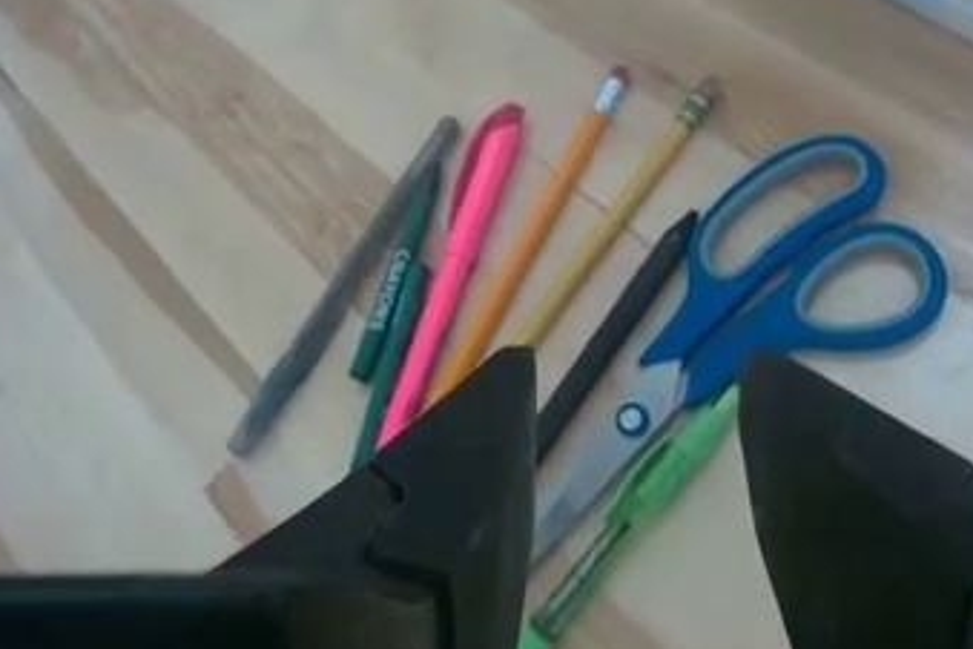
Q: Should I tell a person facing the camera to turn to their right from the green marker at 411,242 to find the green pen at 678,458?
A: no
Q: Suppose this photo were printed on window glass so it reads correctly from indoors. Seen from indoors, is the green pen at 678,458 to the left or right of the green marker at 411,242?
A: right
